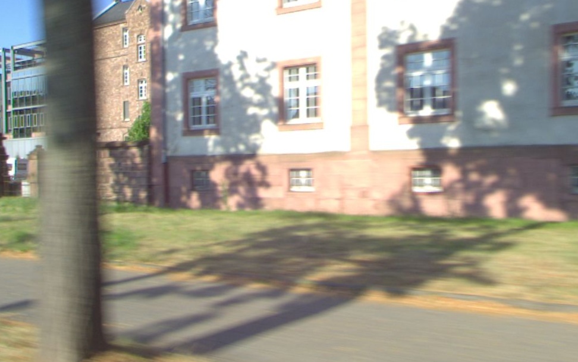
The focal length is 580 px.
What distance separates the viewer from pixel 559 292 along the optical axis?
5.80 meters

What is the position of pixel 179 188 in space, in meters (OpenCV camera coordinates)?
(-3.66, 0.24, 19.51)

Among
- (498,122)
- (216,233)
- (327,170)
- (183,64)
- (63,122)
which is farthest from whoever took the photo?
(183,64)

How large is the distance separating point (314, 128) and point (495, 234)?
25.6 ft

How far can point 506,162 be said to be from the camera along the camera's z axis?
1400 centimetres

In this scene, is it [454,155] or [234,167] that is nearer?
[454,155]

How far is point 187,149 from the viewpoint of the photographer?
1938 centimetres

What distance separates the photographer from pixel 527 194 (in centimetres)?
1378

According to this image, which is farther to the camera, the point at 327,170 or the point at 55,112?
the point at 327,170

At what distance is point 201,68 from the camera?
18910mm

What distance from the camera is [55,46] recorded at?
3.69 m

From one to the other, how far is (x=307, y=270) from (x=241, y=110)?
451 inches

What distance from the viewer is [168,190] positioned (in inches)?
775

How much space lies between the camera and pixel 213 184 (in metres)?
18.7

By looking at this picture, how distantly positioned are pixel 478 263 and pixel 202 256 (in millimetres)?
3977

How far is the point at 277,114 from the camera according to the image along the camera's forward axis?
1744cm

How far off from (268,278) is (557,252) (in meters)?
4.07

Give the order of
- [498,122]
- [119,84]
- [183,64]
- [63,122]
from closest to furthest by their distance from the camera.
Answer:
[63,122] < [498,122] < [183,64] < [119,84]

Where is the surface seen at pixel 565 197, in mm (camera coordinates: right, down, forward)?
(6311, 365, 13332)

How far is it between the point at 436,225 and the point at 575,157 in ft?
13.3

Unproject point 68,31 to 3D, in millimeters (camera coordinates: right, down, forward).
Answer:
(-1376, -893, 3643)

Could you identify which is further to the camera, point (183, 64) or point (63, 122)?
point (183, 64)

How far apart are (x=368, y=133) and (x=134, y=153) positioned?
875 cm
